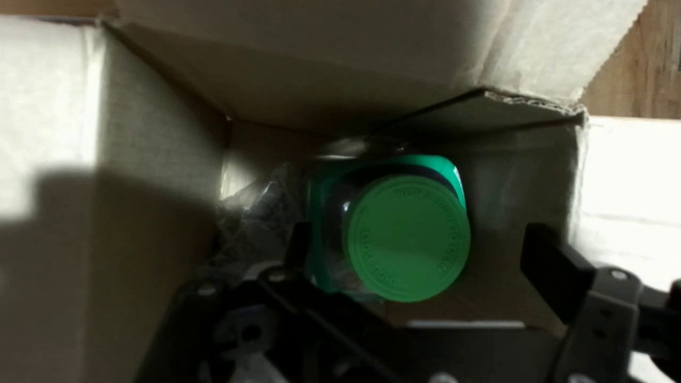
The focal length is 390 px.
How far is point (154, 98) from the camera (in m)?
0.163
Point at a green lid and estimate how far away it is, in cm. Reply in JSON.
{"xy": [407, 229], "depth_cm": 17.2}
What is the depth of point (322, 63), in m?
0.129
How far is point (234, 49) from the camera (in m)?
0.130
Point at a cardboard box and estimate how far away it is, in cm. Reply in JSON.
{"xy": [457, 76], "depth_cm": 13.0}
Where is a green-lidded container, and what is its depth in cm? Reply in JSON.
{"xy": [386, 204], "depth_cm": 17.1}
